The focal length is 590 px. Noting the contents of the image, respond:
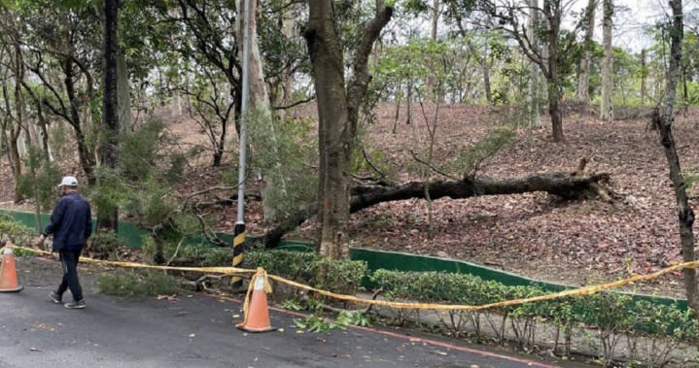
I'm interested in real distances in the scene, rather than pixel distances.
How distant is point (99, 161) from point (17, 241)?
292 centimetres

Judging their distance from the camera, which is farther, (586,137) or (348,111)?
(586,137)

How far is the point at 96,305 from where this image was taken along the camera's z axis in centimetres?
901

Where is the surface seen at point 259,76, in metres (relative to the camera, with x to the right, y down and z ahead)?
(-2.30, -2.75, 15.23)

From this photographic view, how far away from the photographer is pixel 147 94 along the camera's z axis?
30.7 meters

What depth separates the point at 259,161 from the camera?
11.4m

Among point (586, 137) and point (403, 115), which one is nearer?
point (586, 137)

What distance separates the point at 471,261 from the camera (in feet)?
37.6

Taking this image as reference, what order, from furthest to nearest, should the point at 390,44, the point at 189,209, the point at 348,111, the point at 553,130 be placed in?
the point at 390,44 → the point at 553,130 → the point at 189,209 → the point at 348,111

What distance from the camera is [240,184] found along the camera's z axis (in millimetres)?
11383

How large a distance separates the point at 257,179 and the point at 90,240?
17.1ft

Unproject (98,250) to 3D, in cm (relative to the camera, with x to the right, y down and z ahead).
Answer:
(-575, 152, 1378)

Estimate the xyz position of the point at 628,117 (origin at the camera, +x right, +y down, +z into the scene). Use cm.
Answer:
(1332, -320, 2788)

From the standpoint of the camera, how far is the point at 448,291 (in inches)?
322

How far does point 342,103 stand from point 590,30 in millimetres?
13384

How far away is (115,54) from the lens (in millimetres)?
14516

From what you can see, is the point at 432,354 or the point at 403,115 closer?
the point at 432,354

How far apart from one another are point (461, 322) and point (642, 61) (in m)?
32.9

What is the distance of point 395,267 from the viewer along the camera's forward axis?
456 inches

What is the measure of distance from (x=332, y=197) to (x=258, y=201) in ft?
27.6

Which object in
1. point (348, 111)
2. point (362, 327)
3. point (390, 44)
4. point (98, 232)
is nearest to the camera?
point (362, 327)

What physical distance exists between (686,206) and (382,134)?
22.6 m

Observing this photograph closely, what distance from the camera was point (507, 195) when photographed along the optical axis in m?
15.4
